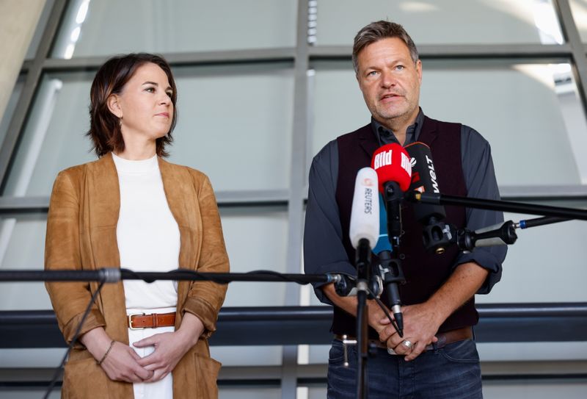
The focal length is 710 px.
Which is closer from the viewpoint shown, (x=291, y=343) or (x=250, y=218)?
(x=291, y=343)

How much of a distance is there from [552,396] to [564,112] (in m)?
1.60

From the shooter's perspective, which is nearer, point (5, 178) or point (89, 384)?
point (89, 384)

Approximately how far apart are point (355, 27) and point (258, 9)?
24.2 inches

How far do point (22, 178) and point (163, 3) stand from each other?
1454 millimetres

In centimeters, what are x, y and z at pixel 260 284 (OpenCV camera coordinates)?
(-15, 40, 337)

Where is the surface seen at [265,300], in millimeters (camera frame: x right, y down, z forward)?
(-132, 473, 3318)

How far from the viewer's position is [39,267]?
11.5ft

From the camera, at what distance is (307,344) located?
2922 mm

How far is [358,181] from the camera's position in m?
1.45

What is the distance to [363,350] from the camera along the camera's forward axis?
1271 millimetres

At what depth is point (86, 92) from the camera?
4.12m

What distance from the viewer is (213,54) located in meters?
4.14

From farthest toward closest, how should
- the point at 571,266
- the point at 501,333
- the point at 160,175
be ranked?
the point at 571,266 > the point at 501,333 > the point at 160,175

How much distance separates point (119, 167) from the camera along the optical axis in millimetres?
2072

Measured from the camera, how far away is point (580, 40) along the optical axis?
406 cm

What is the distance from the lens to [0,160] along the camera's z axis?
3.77 meters

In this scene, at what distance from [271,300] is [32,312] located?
3.46 feet

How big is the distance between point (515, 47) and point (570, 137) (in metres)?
0.65

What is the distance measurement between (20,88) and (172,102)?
2269mm

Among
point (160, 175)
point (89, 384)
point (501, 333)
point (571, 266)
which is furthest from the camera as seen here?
point (571, 266)

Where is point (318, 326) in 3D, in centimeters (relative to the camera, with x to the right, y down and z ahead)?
(10, 51, 285)

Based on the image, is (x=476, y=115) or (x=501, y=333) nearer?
(x=501, y=333)
